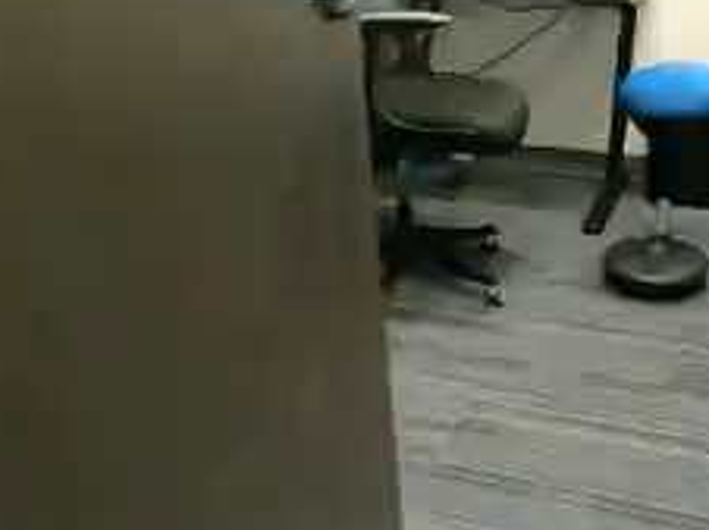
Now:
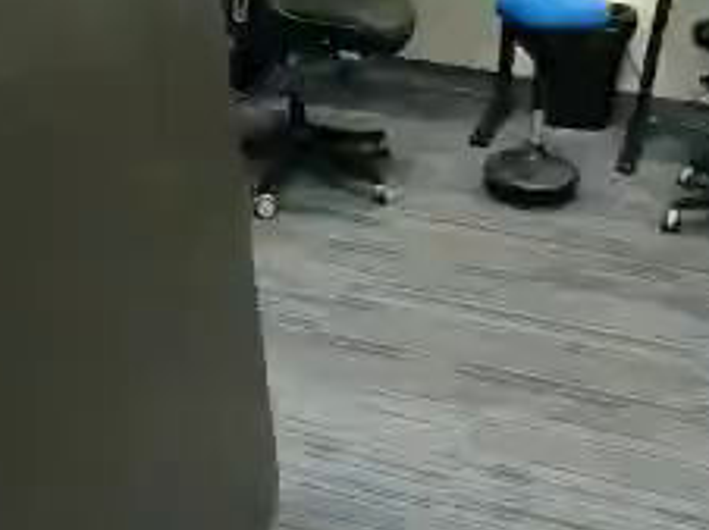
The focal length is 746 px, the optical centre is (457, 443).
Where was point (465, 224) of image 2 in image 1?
[587, 324]
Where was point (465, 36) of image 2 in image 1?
[573, 118]
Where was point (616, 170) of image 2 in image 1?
out of view
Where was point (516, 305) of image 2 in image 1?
[654, 422]
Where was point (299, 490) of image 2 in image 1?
out of view
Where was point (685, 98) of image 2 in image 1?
out of view
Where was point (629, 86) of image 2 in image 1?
out of view
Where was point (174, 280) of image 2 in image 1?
out of view
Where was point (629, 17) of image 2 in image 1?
out of view
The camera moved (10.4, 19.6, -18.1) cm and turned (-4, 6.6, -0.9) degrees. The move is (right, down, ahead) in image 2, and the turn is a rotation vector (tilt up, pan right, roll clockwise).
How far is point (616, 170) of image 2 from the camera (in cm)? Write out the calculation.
Same point in image 1: out of view, so can't triangulate
Estimated depth ≈ 265.1 cm
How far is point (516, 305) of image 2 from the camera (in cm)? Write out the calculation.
Same point in image 1: (654, 422)
Lens distortion: small
Without the rotation = (654, 422) rotated by (4, -6.6, 0.9) degrees = (566, 373)
Shift in y = 373 − 305 = 68 px
Pixels from centre = 373 − 443 = -70 px
Depth = (focal length × move down − pixels from centre × move ahead) / shift = (746 × 19.6 − (-70) × (-18.1)) / 68 = (14621.6 − 1267) / 68 = 13354.6 / 68 = 196.4 cm
